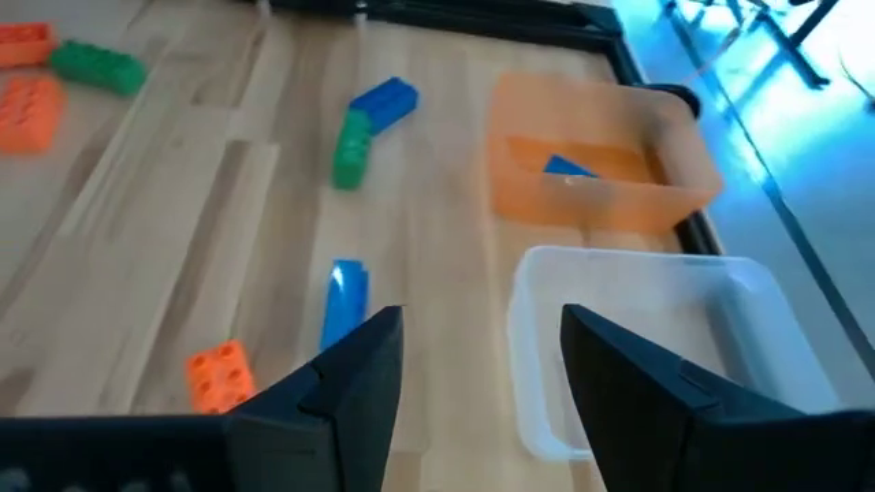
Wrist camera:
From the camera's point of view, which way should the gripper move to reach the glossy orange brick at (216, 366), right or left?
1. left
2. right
1. left
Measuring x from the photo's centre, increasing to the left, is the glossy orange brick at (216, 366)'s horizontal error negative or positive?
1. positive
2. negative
1. positive
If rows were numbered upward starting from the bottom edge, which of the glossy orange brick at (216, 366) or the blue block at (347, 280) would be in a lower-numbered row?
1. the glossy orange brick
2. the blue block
1. the glossy orange brick
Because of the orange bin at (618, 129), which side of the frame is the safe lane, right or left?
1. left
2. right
1. left
